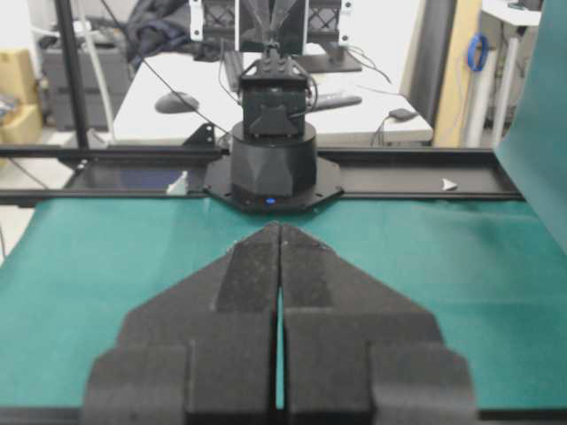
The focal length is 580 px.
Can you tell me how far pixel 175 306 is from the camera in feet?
0.317

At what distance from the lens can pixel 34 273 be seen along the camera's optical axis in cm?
65.3

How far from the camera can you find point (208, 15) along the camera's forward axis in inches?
27.54

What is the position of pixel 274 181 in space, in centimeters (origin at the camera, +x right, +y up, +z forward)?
(-0.8, 5.4, 77.8)

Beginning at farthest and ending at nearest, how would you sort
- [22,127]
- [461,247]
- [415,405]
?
[22,127], [461,247], [415,405]

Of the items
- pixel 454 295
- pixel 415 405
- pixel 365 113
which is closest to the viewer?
pixel 415 405

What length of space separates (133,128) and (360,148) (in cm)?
43.9

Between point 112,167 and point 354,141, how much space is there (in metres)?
0.487

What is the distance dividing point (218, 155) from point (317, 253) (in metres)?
0.829

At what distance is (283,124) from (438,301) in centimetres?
29.7

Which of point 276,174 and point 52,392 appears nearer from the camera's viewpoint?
point 52,392

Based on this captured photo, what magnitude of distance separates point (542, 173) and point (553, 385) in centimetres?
30.3

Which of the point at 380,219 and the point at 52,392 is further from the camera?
the point at 380,219

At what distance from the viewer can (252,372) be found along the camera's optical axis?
8.4 cm

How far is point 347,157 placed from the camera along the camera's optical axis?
3.137 ft

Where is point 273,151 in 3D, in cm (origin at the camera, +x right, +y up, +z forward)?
(-0.9, 9.0, 75.3)

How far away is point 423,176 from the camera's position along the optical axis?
0.910 meters

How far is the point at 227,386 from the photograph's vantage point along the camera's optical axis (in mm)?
79

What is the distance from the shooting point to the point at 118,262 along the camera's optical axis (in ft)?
2.220

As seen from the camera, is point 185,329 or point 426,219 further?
point 426,219

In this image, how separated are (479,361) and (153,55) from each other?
4.419 ft

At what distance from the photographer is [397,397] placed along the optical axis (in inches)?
3.09

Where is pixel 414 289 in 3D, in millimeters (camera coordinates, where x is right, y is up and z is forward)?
(151, -77, 646)
